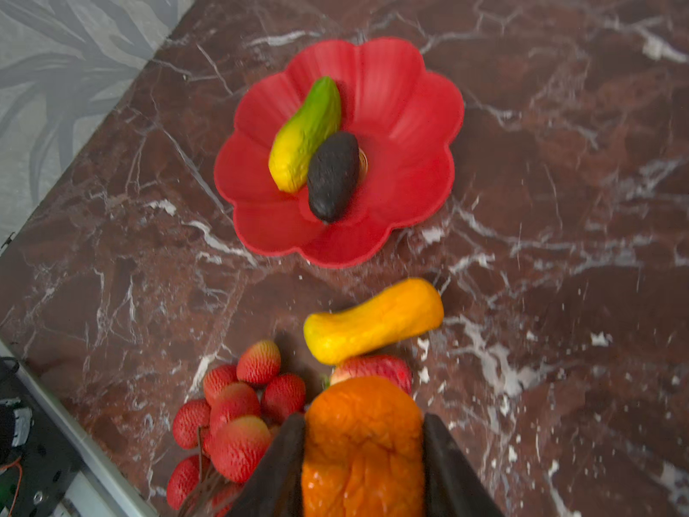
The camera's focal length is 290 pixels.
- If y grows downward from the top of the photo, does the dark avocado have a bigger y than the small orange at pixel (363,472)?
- No
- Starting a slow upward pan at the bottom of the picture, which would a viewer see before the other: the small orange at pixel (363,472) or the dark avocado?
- The small orange
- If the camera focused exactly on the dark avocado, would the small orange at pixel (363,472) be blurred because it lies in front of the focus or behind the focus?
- In front of the focus
